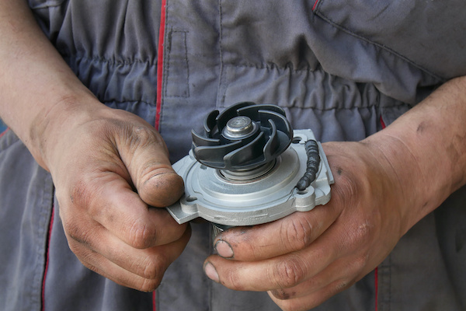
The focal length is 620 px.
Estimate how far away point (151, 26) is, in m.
0.49
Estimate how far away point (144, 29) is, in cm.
49.0
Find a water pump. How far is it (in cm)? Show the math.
Location: (251, 169)
Opposite edges: (184, 181), (324, 156)
Size in pixels = √((324 - 184)² + (181 - 156)²) = 142 px
True size ≈ 9.0 cm
Distance from the camera = focal length · true size / size in pixels = 620 · 9.0 / 142 = 39.3 cm
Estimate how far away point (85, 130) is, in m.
0.43
